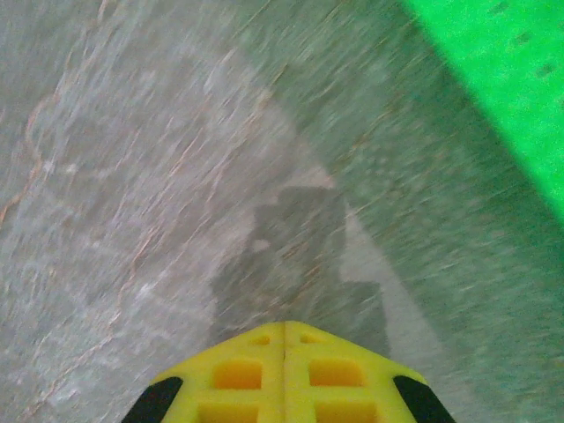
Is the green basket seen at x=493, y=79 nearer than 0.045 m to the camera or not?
No
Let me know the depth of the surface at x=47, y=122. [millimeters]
114 mm
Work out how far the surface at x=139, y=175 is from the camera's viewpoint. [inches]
4.4 in
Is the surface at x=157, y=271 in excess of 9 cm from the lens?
Yes
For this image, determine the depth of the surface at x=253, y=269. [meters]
0.109 m
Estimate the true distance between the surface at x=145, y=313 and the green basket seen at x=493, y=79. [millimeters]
134 mm
